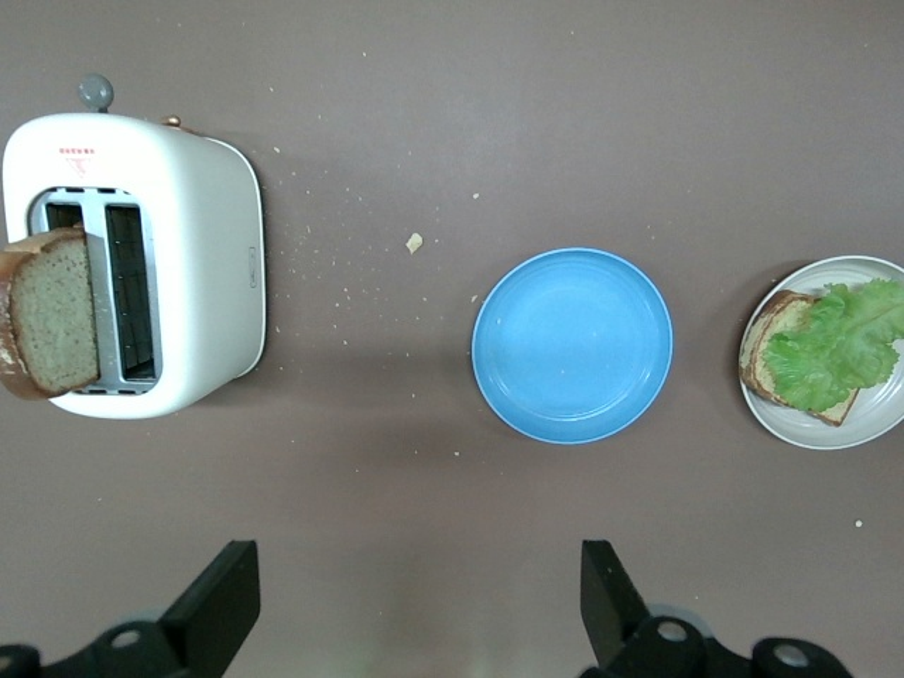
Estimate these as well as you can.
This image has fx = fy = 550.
1. If the end effector travels 500 mm straight along where it's pointed, does it stop short of the slice at x=48, y=335?
No
2. If the end effector travels 600 mm straight along where it's pointed, does it stop short of the white toaster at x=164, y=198?
No
3. If the end effector travels 500 mm straight along where it's pointed, does it stop short of the blue plate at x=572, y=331?
No
4. Left or right: which way must the jaws travel to line up with the slice at x=48, y=335?
Left
5. which direction should the robot hand go, and how much, to face the white toaster straight on
Left 194 mm, up 145 mm
6. What planar move lines the claw up with the blue plate, no forward motion?
Right 127 mm, up 42 mm
7. In the gripper's camera frame: up or down to point at the slice at x=48, y=335?
Up
